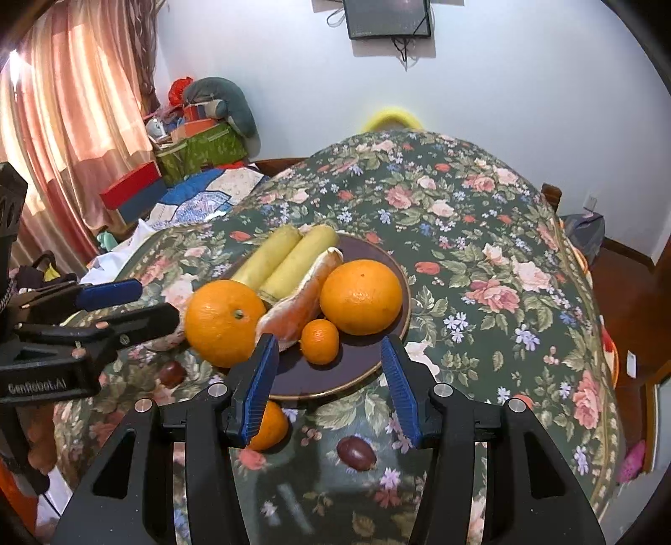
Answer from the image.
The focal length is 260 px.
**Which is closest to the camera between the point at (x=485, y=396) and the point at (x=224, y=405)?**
the point at (x=224, y=405)

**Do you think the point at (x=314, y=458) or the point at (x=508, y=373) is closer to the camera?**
the point at (x=314, y=458)

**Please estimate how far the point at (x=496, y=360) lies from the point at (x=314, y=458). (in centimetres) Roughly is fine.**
16 cm

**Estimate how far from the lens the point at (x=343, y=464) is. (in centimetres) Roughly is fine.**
13 cm

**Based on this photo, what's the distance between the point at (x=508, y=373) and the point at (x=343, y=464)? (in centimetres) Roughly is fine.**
15 cm

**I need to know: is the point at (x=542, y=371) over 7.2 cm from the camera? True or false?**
true

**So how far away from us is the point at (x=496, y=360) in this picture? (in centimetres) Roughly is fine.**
17 cm

